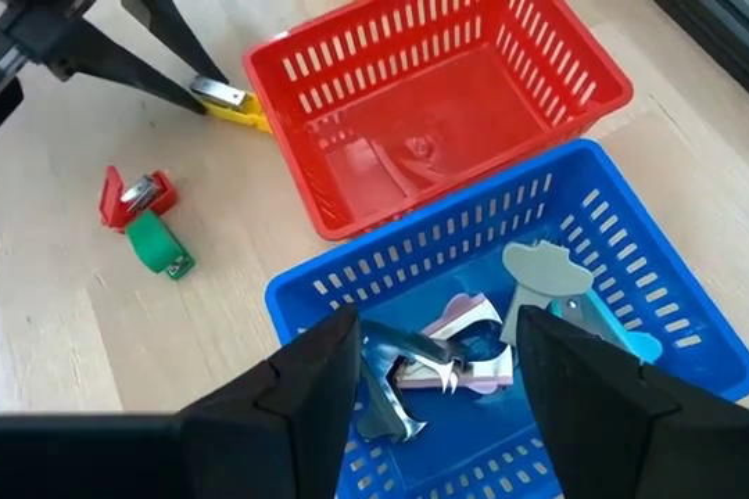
Input: Is the blue basket at (561, 200) found on the right side of the jaws from the camera's view? Answer yes or no.
Output: Yes.
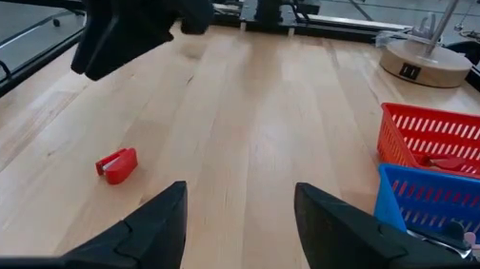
Input: Is the blue basket at (427, 198) found on the right side of the jaws from the camera's view? Answer yes or no.
Output: Yes.
